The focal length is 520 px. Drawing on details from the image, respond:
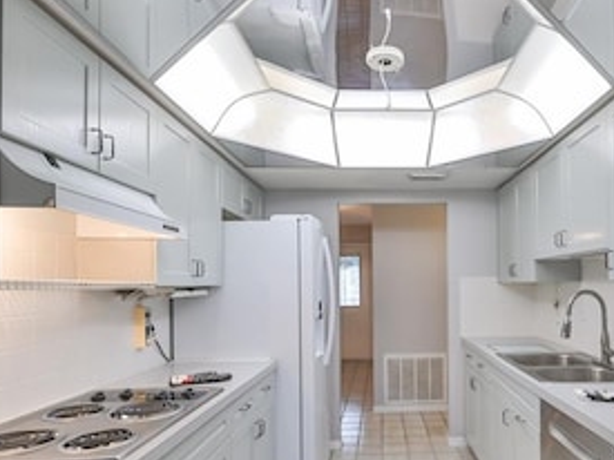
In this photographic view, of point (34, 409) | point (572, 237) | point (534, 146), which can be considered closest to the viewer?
point (34, 409)

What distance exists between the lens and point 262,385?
2963mm

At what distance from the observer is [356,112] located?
3877 millimetres

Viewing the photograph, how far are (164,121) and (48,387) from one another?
125 cm

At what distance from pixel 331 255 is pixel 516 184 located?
59.6 inches

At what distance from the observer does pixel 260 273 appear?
11.2 ft

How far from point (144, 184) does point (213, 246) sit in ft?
3.00

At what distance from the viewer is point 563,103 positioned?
270 centimetres

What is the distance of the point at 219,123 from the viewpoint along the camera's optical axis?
336 centimetres

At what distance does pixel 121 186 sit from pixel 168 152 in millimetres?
599

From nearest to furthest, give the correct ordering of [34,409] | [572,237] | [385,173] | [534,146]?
[34,409] < [572,237] < [534,146] < [385,173]

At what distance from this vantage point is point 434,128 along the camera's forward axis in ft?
12.5

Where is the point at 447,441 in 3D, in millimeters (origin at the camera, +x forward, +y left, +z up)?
(4316, -1282, -1892)

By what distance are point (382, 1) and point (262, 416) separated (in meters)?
2.26

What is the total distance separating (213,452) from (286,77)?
93.5 inches

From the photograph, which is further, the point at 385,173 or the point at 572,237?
the point at 385,173

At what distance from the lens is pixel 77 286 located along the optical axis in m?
2.29

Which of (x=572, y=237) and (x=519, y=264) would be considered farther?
(x=519, y=264)

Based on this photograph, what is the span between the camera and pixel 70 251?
2.39 metres

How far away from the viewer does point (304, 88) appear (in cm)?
366

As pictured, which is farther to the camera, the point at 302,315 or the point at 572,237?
the point at 302,315

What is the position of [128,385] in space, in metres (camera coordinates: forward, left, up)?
(2.69, 0.84, -0.78)

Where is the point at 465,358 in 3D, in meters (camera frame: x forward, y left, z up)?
(4.20, -1.39, -1.11)
